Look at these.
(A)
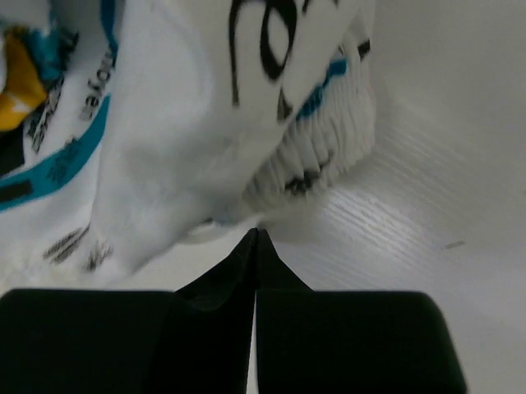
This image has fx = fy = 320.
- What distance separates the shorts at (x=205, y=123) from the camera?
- ~0.088 metres
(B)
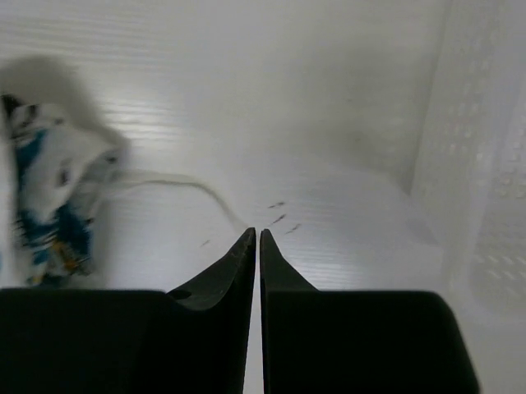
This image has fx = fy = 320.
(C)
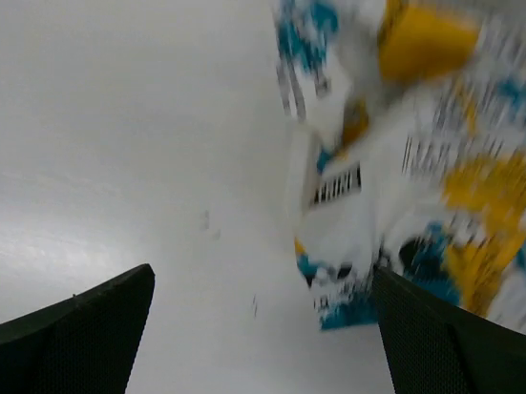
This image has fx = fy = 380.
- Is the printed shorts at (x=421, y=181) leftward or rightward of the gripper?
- right
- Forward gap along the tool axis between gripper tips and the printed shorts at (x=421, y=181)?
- ~0.097 metres
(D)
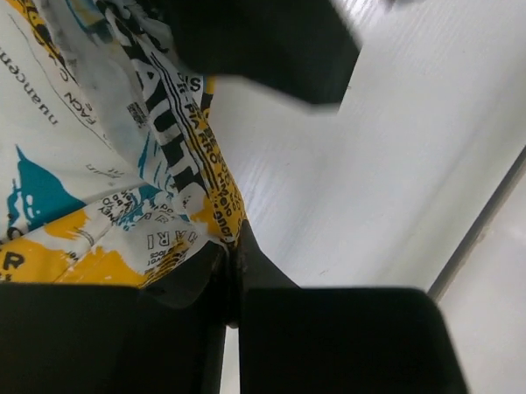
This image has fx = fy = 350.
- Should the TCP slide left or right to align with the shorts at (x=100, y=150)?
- left
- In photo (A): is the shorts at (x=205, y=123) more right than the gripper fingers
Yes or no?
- no
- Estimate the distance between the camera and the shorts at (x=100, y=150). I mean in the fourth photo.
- ~0.166 metres
